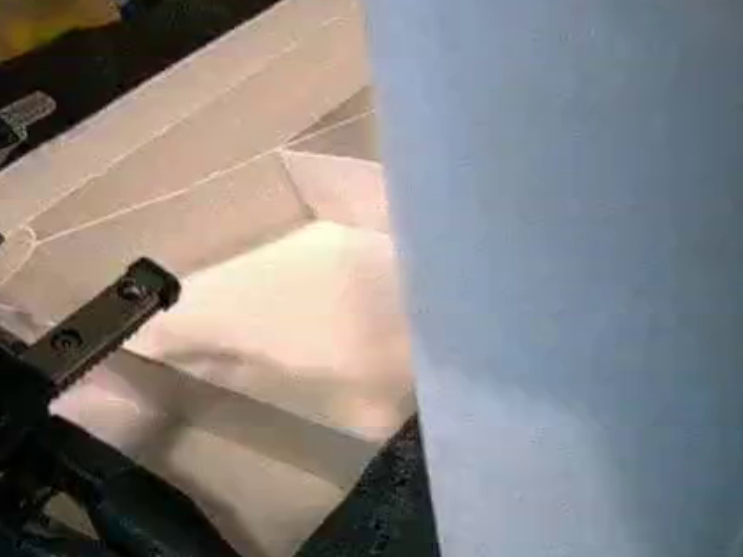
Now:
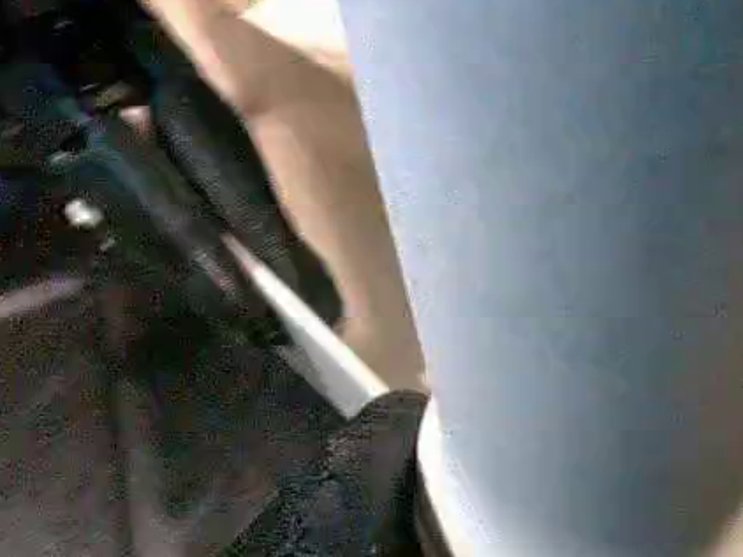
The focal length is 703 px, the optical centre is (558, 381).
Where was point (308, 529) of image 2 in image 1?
on the gripper
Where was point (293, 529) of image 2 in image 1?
on the gripper
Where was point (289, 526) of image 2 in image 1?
on the gripper
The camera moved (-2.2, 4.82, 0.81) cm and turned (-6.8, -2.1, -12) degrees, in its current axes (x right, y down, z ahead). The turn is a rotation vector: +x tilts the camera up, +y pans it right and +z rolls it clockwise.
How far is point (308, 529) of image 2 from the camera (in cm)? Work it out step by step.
Match in image 1: it moves with the camera, so can't triangulate
Depth by eye ≈ 7.5 cm
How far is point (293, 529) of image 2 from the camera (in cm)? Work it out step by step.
Match in image 1: it moves with the camera, so can't triangulate
Depth by eye ≈ 7.4 cm
